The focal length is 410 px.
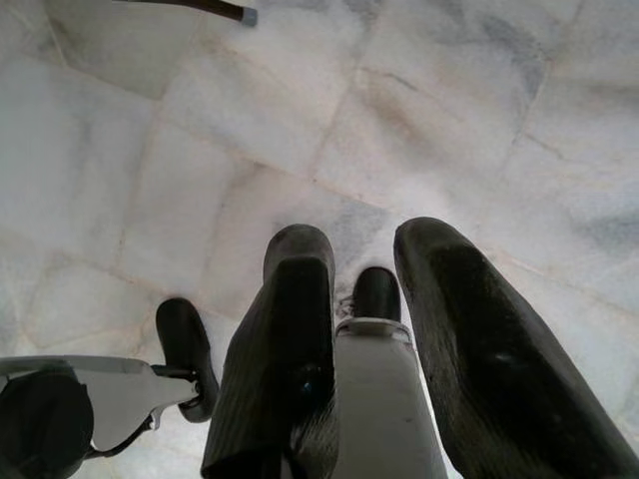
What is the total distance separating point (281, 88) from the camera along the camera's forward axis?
2.128ft

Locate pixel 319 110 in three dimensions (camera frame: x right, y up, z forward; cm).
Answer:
(0.1, 20.0, 64.3)

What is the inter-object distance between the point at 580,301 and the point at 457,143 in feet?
1.017

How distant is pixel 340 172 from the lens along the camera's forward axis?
0.638 meters

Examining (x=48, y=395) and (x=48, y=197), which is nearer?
(x=48, y=395)

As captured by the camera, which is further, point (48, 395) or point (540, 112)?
point (540, 112)

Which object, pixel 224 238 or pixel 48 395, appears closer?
pixel 48 395

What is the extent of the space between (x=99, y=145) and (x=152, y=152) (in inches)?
3.67

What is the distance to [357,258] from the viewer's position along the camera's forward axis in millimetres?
633

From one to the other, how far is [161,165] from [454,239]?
655mm

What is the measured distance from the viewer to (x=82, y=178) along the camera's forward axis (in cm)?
66.7

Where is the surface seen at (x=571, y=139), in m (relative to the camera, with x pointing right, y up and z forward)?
(0.397, 0.149, 0.622)

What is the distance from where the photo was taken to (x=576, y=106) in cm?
62.4

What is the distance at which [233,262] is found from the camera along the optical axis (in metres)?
0.646

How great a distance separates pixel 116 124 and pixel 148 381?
445 mm

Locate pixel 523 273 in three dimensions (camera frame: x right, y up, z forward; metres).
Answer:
(0.319, -0.061, 0.616)

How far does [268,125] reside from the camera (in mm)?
649

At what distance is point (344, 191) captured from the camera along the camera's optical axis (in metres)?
0.637

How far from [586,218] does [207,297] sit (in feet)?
2.008

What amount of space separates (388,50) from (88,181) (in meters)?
0.541

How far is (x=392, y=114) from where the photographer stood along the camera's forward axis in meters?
0.636
